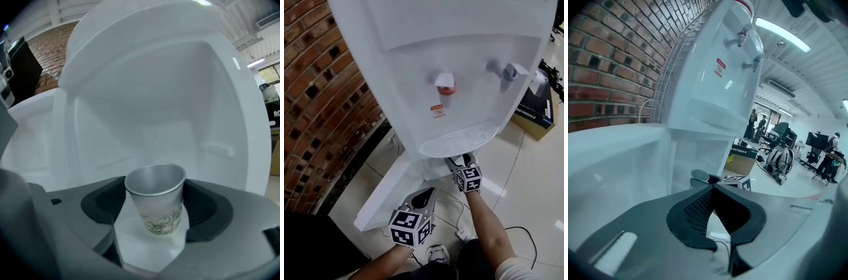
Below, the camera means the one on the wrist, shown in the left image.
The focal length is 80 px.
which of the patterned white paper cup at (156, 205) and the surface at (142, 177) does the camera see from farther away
surface at (142, 177)
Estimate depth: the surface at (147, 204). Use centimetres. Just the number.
6.1
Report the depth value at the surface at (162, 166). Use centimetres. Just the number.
9.7
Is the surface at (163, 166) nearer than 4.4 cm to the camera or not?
no
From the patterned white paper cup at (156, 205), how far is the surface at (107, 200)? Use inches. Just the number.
1.6
